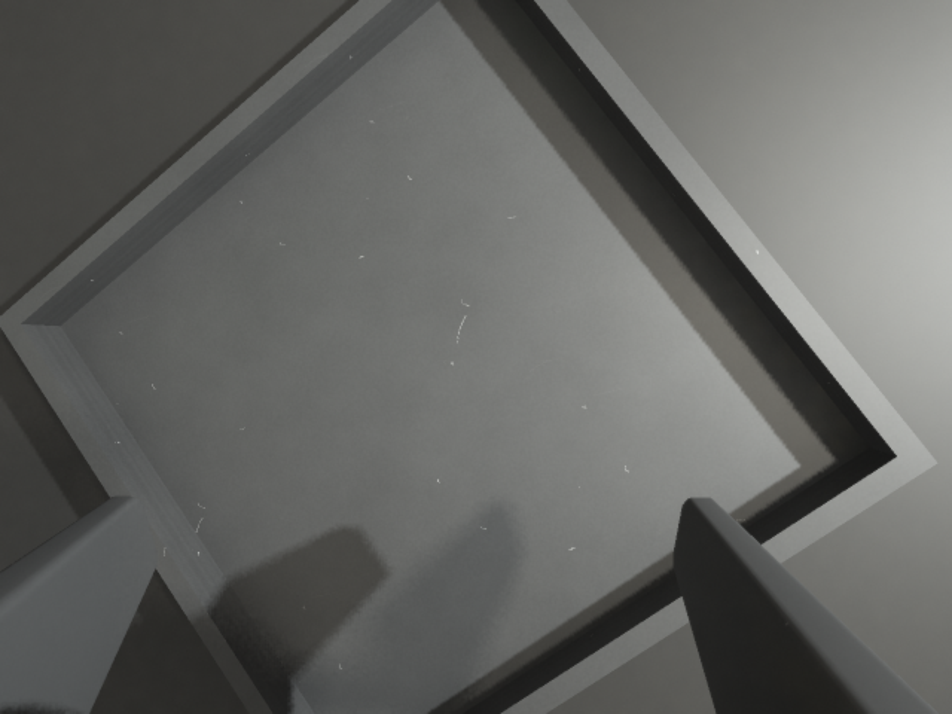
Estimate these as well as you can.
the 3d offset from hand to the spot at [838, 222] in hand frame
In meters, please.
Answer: 0.106 metres right, then 0.038 metres up, then 0.074 metres forward
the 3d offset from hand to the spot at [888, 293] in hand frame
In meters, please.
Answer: 0.118 metres right, then 0.022 metres up, then 0.064 metres forward
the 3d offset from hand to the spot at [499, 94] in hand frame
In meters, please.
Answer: 0.018 metres right, then 0.068 metres up, then 0.101 metres forward
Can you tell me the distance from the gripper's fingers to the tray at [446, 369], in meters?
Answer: ~0.071 metres
